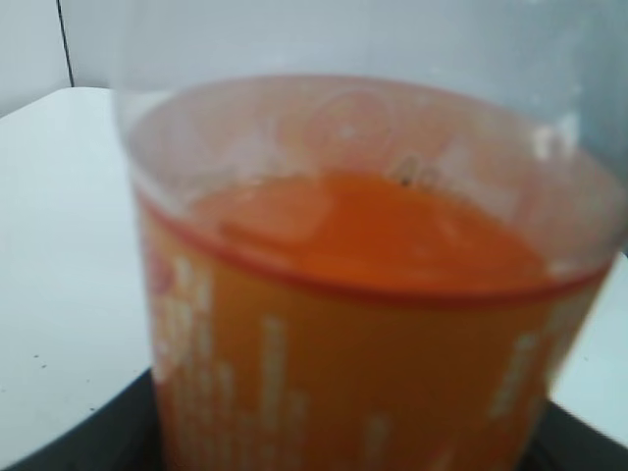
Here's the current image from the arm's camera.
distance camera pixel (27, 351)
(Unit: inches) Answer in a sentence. Along the camera's viewing axis, pixel (27, 351) is 9.0 inches out.
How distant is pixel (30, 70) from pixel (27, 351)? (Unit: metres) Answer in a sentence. Going straight from pixel (27, 351) to pixel (30, 70) covers 0.497 metres.
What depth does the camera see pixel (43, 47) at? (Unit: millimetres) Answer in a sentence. Relative to the camera, pixel (43, 47) sits at a depth of 616 millimetres.
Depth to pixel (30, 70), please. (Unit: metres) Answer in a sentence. Pixel (30, 70) is at a depth of 0.601 metres.
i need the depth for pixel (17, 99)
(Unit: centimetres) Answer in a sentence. The z-distance from the camera to pixel (17, 99) is 58.3 centimetres.
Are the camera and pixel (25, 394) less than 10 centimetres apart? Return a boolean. False
